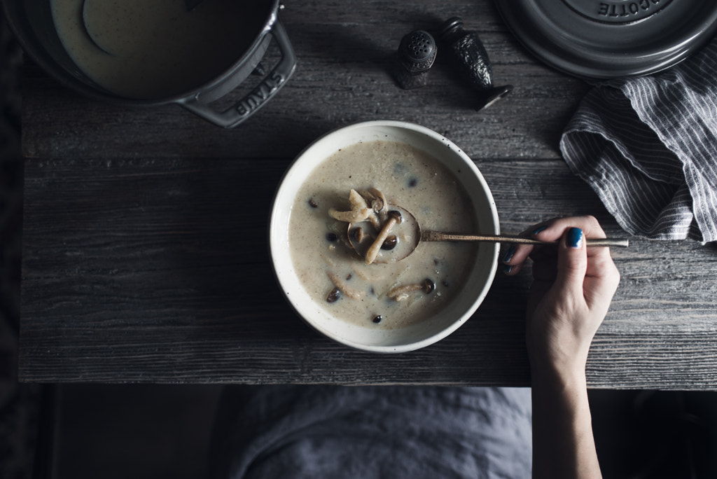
Along the viewing direction, how far away is the pepper shaker at (470,60) (centimetres)? -> Depth: 46.0 centimetres.
Find the distance between the white ceramic bowl at (428,325) and the camera. Give it in centimetres. -> Its depth is about 45.2 centimetres.
Compute the depth of the shimeji mushroom at (382,236) in camera coordinates. Give it in centimetres. -> Somewhere near 43.7 centimetres.
I want to know how far the metal spoon at (414,237) is from the white ceramic bowl at (428,325). Give it in centimetres. -> Roughly 6.6 centimetres in a straight line.
How far is it from the shimeji mushroom at (382,236) over to the pepper shaker at (470,60) (centimetres)? -> approx 15.0 centimetres
